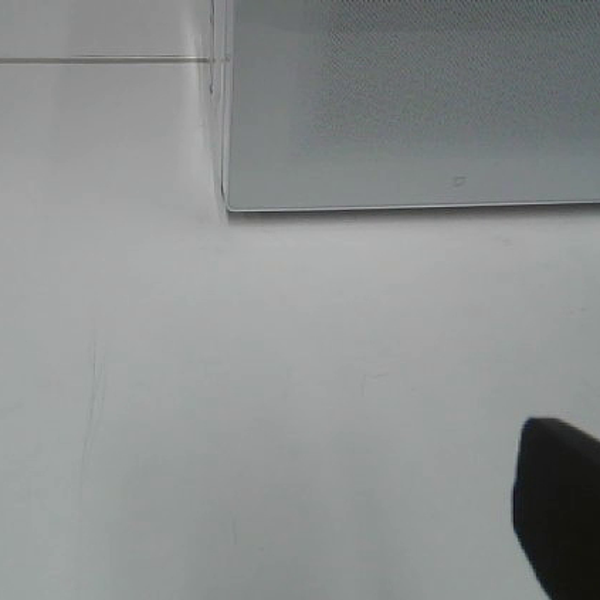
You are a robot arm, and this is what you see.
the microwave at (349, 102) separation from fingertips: 38.7 cm
